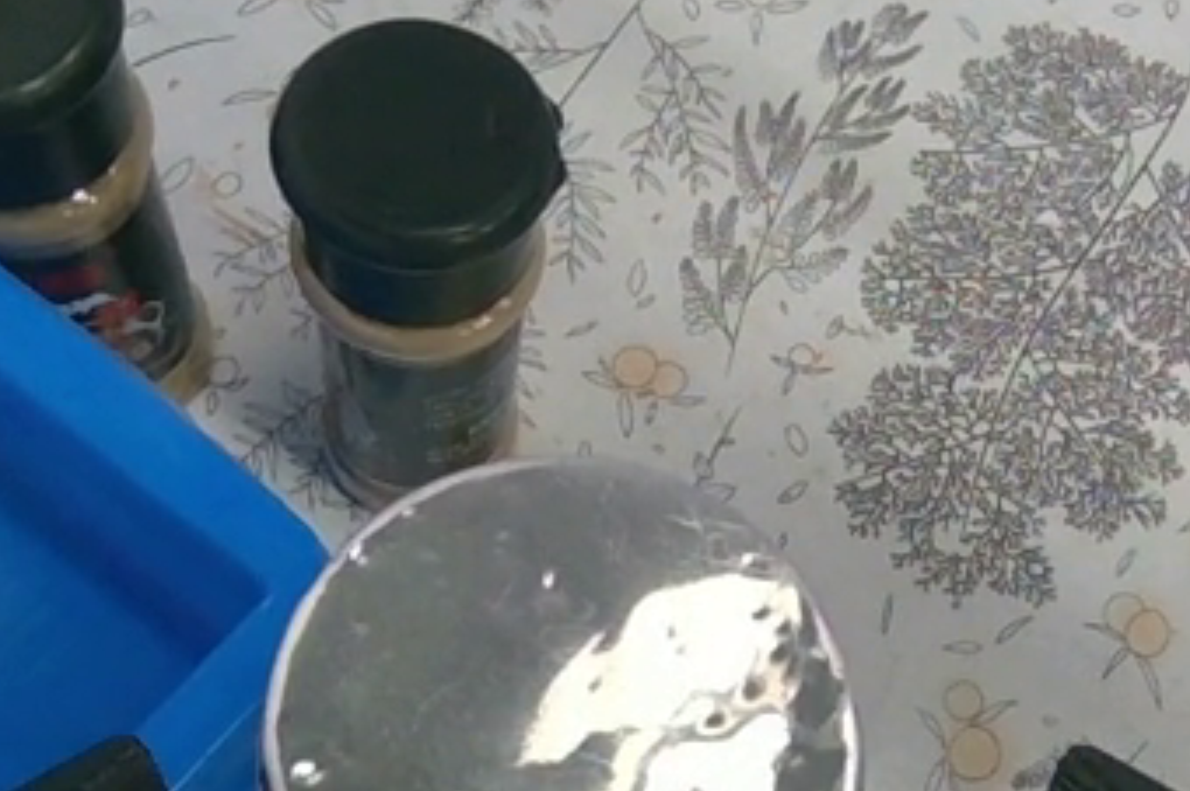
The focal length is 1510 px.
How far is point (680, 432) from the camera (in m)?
0.319
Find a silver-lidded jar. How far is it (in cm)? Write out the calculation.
Pixel: (554, 715)
Opposite edges: (264, 763), (859, 763)
Span in the image = 859 − 264 = 595 px
Real span ≈ 5.5 cm
Distance from the camera = focal length × real span / span in the image = 1510 × 5.5 / 595 = 14.0 cm
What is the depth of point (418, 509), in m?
0.145
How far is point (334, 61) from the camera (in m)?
0.216
